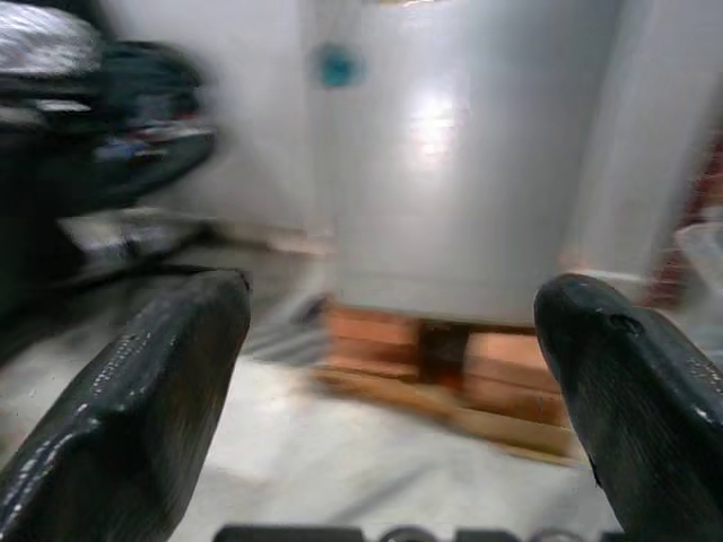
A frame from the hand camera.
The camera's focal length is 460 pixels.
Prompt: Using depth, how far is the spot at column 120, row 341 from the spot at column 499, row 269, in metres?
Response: 0.847

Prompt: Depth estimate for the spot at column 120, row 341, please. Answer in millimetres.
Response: 66

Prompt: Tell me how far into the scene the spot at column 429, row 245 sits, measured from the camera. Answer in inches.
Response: 34.1

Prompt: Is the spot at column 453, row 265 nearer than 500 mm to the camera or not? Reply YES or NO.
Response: NO

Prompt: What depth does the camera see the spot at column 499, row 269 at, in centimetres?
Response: 86.3

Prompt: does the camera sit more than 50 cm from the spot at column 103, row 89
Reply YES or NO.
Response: YES

